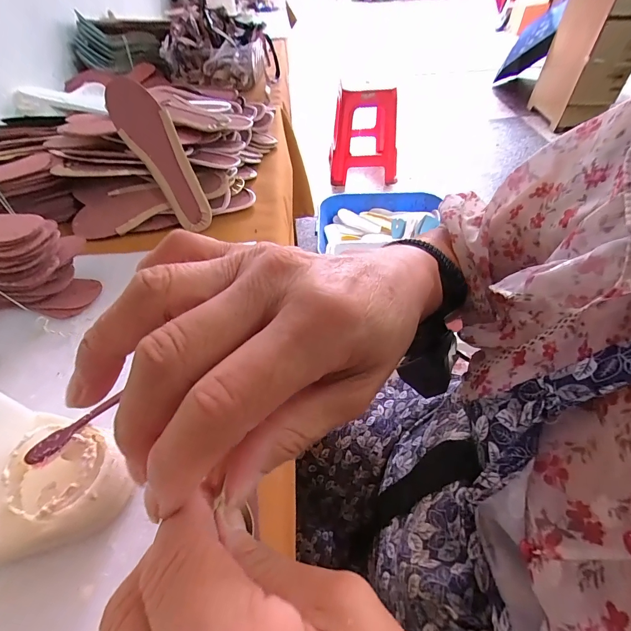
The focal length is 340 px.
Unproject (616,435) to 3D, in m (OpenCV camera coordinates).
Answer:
(0.135, 0.054, 0.150)

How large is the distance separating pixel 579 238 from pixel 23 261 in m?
0.48

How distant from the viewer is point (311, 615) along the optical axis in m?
0.08

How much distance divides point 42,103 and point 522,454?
1037 millimetres

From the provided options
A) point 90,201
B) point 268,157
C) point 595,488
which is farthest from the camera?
point 268,157

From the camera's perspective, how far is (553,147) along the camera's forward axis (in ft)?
0.73

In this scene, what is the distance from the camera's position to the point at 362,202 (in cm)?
137.9

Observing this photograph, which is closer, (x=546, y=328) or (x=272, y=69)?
(x=546, y=328)

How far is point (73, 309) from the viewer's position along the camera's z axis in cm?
40.1

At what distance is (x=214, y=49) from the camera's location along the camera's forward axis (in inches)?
32.26

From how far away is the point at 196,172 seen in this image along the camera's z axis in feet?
1.63

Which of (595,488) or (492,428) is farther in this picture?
(492,428)

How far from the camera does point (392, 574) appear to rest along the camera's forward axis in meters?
0.27

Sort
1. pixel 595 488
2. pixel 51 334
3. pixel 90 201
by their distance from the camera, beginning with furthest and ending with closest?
pixel 90 201, pixel 51 334, pixel 595 488

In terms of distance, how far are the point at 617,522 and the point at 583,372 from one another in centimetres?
6.5

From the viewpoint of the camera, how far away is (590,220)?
0.17 meters

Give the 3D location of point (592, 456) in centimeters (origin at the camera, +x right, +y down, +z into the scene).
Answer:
(13.4, 6.8, 16.2)

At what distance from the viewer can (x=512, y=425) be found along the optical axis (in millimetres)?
195

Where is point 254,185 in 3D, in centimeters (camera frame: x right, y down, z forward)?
(-10.5, -22.5, 58.0)

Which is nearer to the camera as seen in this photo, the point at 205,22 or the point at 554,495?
the point at 554,495

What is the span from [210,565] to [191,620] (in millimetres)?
10

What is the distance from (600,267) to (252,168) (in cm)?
55.9

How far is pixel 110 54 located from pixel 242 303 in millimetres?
1147
